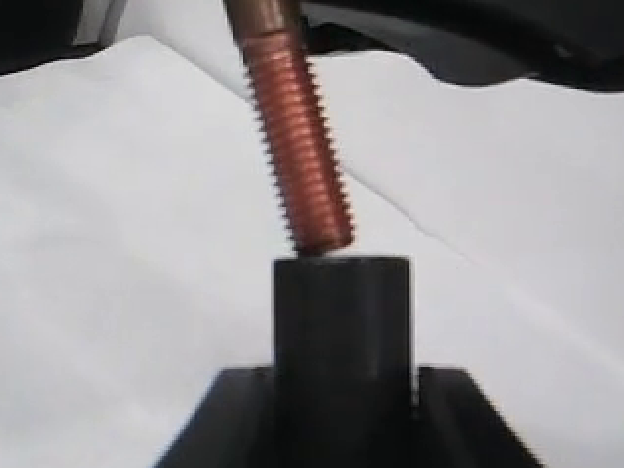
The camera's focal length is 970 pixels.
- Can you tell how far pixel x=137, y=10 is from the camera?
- 91.8 centimeters
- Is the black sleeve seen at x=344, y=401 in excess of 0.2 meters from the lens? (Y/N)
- N
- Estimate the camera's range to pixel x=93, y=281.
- 61.4 centimeters
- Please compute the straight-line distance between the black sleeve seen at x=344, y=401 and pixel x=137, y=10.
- 85.3 centimeters
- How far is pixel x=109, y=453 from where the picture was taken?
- 51.3 centimeters
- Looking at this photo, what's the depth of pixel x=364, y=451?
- 11.3 centimeters
